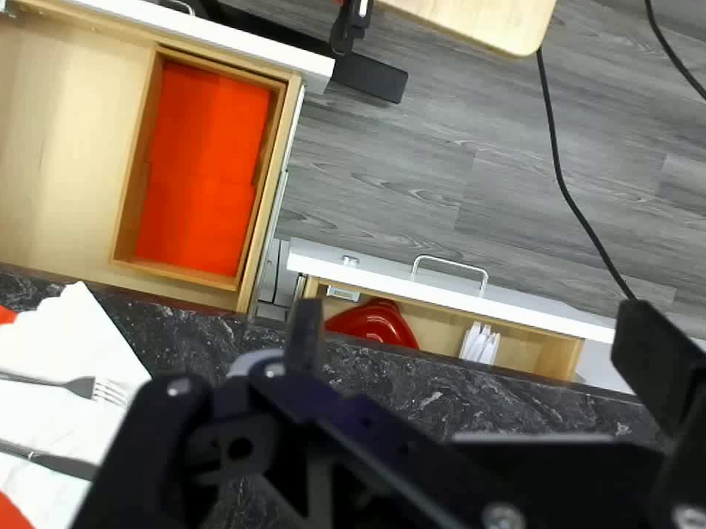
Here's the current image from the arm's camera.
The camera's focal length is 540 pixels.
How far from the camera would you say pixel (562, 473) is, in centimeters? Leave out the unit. 8.7
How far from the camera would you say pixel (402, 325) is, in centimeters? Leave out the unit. 76.0
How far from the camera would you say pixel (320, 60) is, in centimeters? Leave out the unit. 60.0
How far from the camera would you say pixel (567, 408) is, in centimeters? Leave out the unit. 65.5
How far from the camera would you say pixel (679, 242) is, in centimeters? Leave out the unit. 160.6
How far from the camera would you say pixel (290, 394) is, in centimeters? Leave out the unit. 10.7
